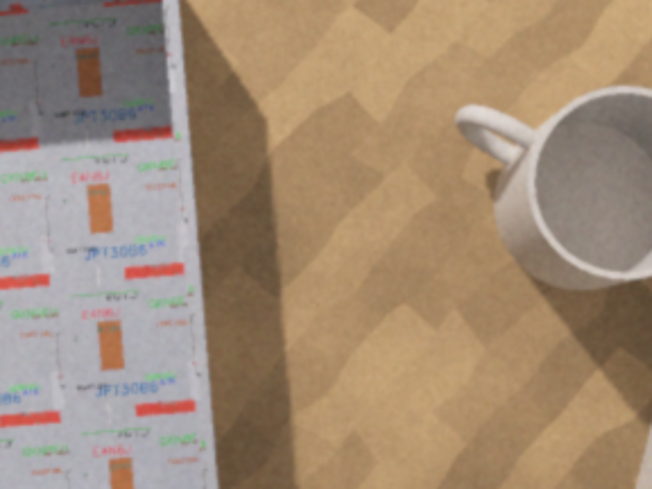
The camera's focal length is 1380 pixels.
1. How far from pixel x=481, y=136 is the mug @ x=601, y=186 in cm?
7 centimetres
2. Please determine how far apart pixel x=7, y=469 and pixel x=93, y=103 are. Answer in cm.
About 20 centimetres, straight-line.
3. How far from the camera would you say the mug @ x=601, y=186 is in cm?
73 centimetres or so.
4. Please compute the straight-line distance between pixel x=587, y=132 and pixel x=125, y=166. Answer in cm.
About 24 centimetres apart.
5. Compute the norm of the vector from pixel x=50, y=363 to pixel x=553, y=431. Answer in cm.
Approximately 26 centimetres.
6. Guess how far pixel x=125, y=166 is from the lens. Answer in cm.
It's about 72 centimetres away.
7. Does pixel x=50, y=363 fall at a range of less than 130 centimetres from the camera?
Yes.
